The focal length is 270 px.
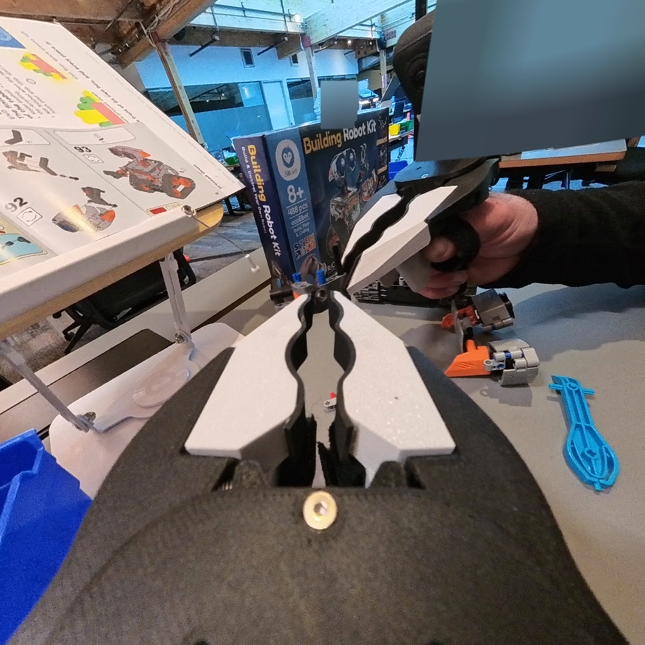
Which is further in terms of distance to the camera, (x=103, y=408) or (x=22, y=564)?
(x=103, y=408)

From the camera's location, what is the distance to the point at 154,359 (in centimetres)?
37.4

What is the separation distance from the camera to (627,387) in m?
0.23

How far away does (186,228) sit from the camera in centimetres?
27.0

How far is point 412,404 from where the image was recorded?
0.07m

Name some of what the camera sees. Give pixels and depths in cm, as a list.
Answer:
- open instruction booklet (87, 146): 25.8 cm
- kit box (314, 195): 39.6 cm

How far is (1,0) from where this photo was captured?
11.723ft

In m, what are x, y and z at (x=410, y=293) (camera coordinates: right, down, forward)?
(0.114, -0.038, 0.353)

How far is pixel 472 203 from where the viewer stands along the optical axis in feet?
0.57

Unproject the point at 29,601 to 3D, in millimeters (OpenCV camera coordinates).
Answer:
(-129, 123, 120)

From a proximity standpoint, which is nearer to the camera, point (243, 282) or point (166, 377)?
point (166, 377)

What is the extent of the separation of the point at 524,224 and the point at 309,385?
23.9 cm

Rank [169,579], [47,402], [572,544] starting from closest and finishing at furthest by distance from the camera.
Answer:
[169,579]
[572,544]
[47,402]

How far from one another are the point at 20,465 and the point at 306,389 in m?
0.21

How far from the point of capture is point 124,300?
123.7 cm

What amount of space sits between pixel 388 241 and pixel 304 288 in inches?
2.54

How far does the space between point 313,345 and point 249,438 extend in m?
0.28

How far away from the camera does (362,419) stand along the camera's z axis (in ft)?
0.23
